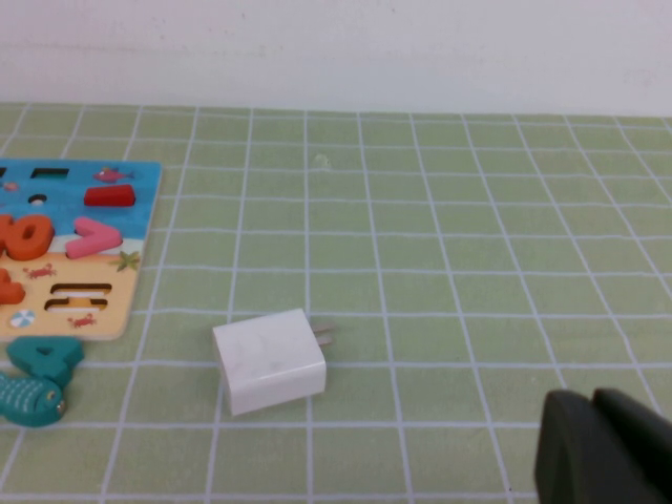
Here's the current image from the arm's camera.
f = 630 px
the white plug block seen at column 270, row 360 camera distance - 33 cm.
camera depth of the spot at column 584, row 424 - 10 cm.
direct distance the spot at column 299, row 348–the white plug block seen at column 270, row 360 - 2 cm.
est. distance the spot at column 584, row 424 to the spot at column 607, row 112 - 58 cm.
